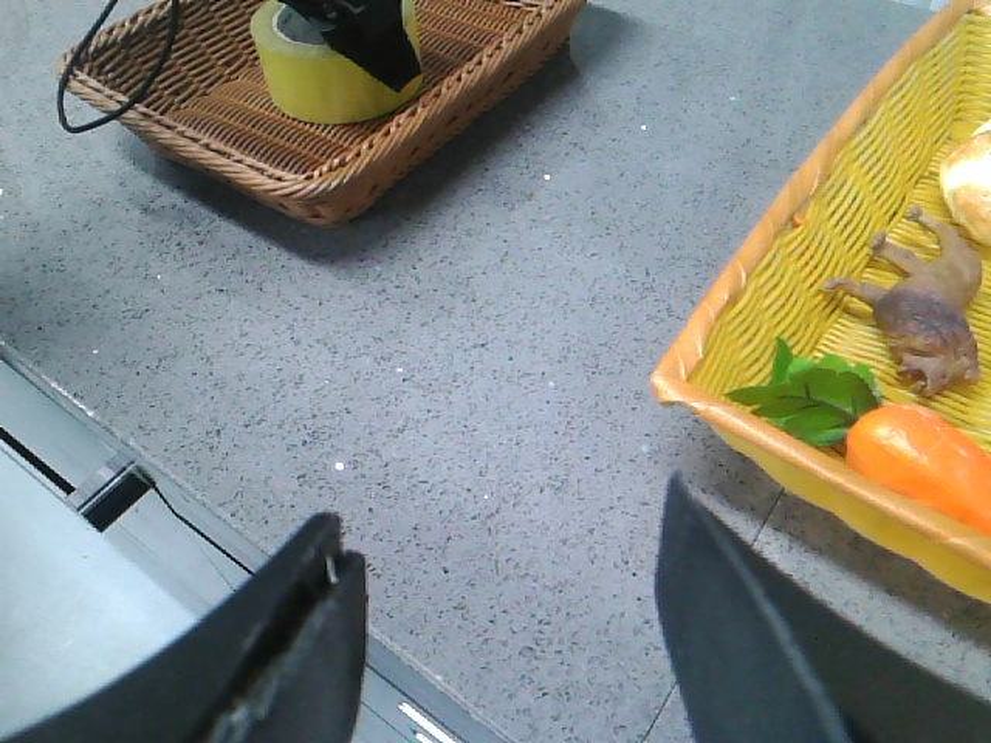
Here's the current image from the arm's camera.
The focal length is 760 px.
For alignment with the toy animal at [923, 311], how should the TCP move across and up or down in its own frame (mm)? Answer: 196 millimetres to the right; 36 millimetres down.
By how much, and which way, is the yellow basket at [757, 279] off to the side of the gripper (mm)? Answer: 117 millimetres to the right.
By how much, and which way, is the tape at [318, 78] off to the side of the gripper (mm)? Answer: 118 millimetres to the left.
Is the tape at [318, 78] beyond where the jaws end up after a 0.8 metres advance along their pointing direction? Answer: No.
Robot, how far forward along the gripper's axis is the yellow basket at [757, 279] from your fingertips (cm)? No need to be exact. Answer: 24 centimetres.
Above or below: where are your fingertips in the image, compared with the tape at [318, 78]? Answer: Below.
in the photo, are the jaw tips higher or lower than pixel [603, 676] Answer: Higher.
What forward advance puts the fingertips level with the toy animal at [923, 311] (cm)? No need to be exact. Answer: 24 centimetres.
